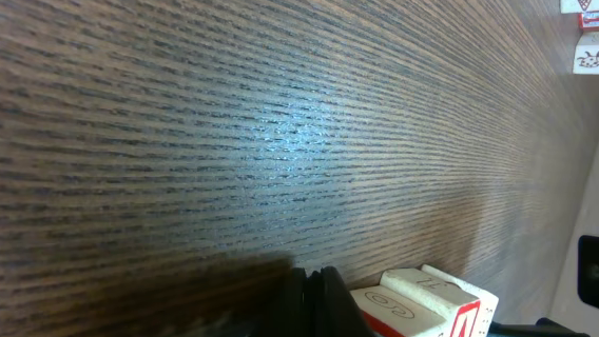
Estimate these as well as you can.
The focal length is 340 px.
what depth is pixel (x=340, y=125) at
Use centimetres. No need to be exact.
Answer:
Looks like 10 cm.
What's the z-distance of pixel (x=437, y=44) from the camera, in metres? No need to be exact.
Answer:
Its depth is about 0.12 m.
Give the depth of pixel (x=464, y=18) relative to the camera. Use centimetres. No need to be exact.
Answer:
About 14 cm.
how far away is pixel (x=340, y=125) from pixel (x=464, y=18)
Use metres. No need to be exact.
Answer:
0.08 m or so.
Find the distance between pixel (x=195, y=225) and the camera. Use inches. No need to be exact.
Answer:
Depth: 3 in.
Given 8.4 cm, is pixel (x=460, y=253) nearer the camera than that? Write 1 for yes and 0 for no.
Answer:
0
